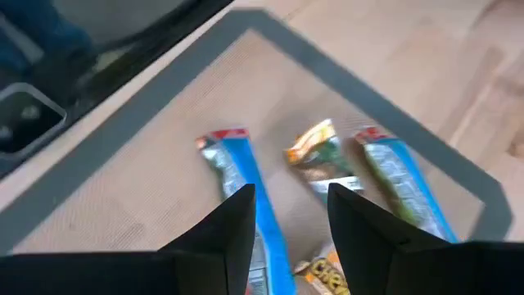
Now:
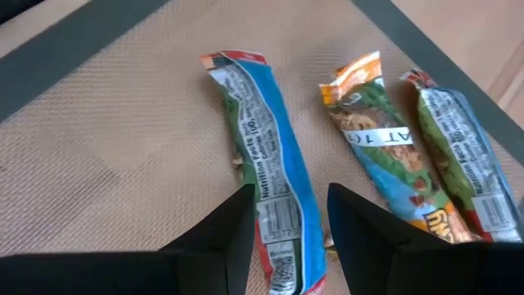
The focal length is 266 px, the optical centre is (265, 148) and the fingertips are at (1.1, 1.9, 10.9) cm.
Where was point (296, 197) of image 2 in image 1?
[263, 237]
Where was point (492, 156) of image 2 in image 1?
[426, 194]
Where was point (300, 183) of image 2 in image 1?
[266, 228]
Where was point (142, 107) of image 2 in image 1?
[157, 180]
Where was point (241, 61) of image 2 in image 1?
[225, 138]
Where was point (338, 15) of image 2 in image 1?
[304, 87]
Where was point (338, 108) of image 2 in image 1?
[300, 165]
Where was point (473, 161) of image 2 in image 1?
[413, 198]
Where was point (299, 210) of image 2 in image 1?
[266, 247]
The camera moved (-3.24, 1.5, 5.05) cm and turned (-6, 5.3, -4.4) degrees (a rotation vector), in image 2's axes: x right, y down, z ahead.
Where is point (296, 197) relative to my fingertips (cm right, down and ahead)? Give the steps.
Match in image 1: (263, 237)
Lens distortion: small
With the camera's turn undone = (263, 237) rotated by (6, -5.3, 4.4) degrees = (233, 206)
Shift in x = 233 − 296 = -63 px
Pixels from centre = 233 − 265 = -32 px
Depth = (focal length × move right − pixels from centre × move ahead) ÷ shift = (266 × (-3.24) − (-32) × 5.05) ÷ (-63) = (-861.84 − (-161.6)) ÷ (-63) = -700.24 ÷ (-63) = 11.1 cm
Right of the camera = (x − centre x) × depth ÷ focal length = (296 − 265) × 11.1 ÷ 266 = 1.3 cm
Down from the camera = (y − centre y) × depth ÷ focal length = (197 − 148) × 11.1 ÷ 266 = 2.0 cm
Offset = (right, down, depth) − fingertips = (1.3, 2.0, 11.1) − (1.1, 1.9, 10.9) = (0.2, 0.1, 0.2) cm
If I closed now, would that point be between the fingertips? yes
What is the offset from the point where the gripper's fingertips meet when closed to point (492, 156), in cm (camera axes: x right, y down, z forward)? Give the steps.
Match in image 1: (426, 194)
Lens distortion: small
With the camera's turn undone = (426, 194) rotated by (6, -5.3, 4.4) degrees = (389, 175)
Shift in x = 389 − 492 = -103 px
Pixels from centre = 389 − 265 = 124 px
Depth = (focal length × move right − pixels from centre × move ahead) ÷ shift = (266 × (-3.24) − 124 × 5.05) ÷ (-103) = (-861.84 − 626.2) ÷ (-103) = -1488.04 ÷ (-103) = 14.4 cm
Right of the camera = (x − centre x) × depth ÷ focal length = (492 − 265) × 14.4 ÷ 266 = 12.3 cm
Down from the camera = (y − centre y) × depth ÷ focal length = (156 − 148) × 14.4 ÷ 266 = 0.4 cm
Offset = (right, down, depth) − fingertips = (12.3, 0.4, 14.4) − (1.1, 1.9, 10.9) = (11.2, -1.5, 3.5) cm
If I closed now, would that point be between the fingertips? no
